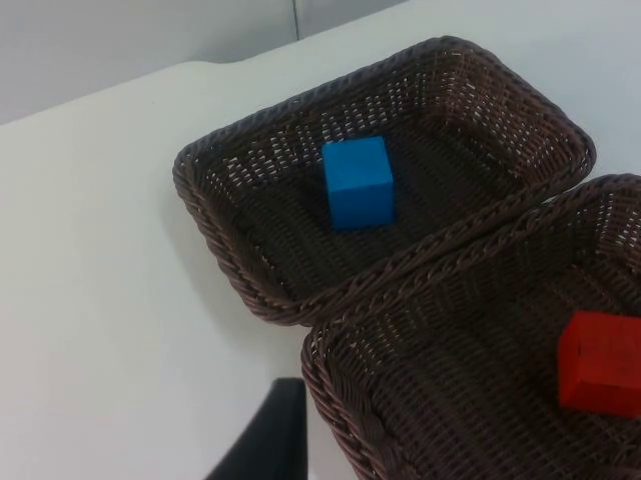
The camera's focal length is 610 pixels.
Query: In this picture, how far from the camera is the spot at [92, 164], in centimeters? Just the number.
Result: 58.4
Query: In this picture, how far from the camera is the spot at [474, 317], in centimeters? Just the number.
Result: 45.3
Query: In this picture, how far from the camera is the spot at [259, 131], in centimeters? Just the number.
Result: 50.7
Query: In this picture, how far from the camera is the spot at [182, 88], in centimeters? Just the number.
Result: 63.9
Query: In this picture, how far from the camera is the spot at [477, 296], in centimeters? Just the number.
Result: 44.6
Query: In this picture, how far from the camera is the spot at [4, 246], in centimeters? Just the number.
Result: 53.4
